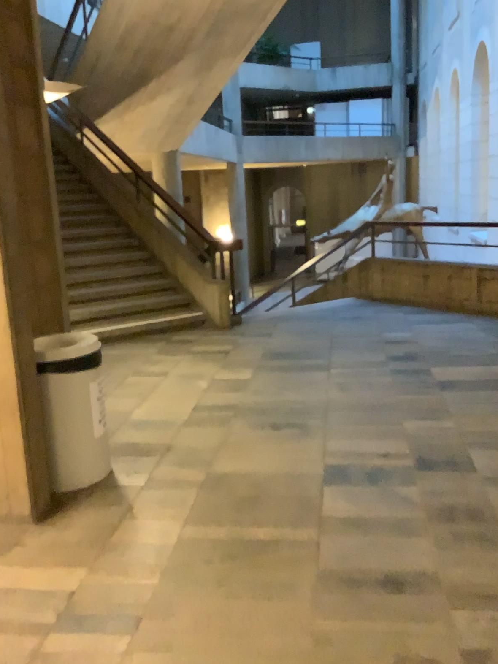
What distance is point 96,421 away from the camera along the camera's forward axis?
3535mm

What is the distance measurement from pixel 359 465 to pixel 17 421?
1.70 m

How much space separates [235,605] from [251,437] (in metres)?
1.61

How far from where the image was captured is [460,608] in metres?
2.37

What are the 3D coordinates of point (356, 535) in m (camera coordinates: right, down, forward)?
(0.44, 0.84, 2.86)

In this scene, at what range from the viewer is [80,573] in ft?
8.85

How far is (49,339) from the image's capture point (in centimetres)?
345

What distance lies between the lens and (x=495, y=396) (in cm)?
447

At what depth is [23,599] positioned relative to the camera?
255cm

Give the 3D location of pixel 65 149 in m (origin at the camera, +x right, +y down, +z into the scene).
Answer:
(-1.22, -1.21, 4.46)

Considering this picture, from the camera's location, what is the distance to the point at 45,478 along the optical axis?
10.7 feet

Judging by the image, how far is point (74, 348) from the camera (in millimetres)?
3440

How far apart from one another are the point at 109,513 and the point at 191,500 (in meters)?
0.39

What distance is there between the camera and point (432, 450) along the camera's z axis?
3678 millimetres

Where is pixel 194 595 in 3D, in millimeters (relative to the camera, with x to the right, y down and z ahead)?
(-198, 959, 2511)

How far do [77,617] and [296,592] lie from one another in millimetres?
779
